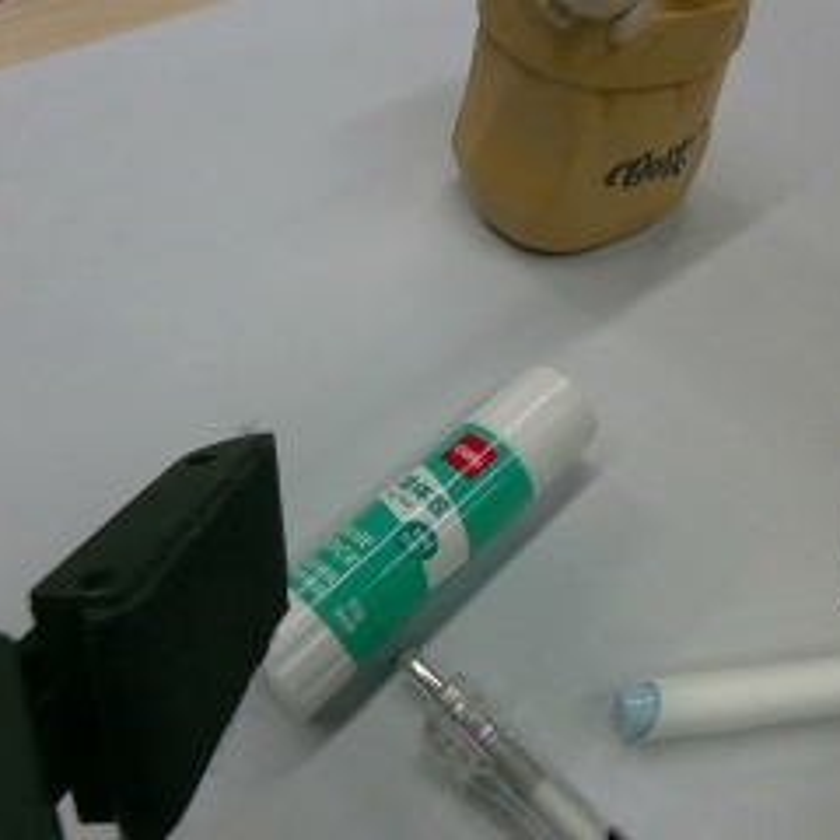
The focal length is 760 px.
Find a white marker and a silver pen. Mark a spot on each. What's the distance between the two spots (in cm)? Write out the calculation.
White marker: at (792, 691), depth ~ 16.3 cm
Silver pen: at (491, 761), depth ~ 15.1 cm
Difference in the image plane ~ 6.5 cm
Depth difference = 16.3 - 15.1 = 1.2 cm
Total distance = sqrt(difference in the image plane**2 + depth difference**2) = sqrt(6.5**2 + 1.2**2) = 6.6 cm
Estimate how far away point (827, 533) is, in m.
0.197
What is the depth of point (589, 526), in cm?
19.3
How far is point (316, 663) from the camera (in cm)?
14.8
